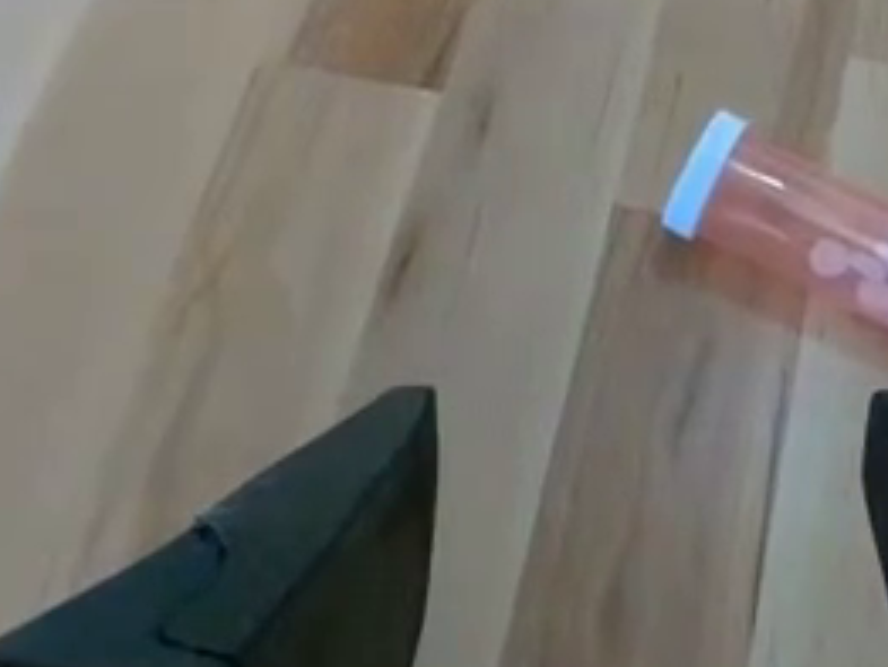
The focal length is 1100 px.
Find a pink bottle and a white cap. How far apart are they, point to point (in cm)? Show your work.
Pink bottle: at (757, 204), depth ≈ 22.1 cm
White cap: at (720, 137), depth ≈ 21.3 cm
Difference across the image ≈ 1.5 cm
Depth difference = 22.1 - 21.3 = 0.8 cm
Total distance = √(difference across the image² + depth difference²) = √(1.5² + 0.8²) = 1.7 cm
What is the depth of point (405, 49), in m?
0.252
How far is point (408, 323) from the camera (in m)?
0.224
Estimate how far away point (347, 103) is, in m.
0.246
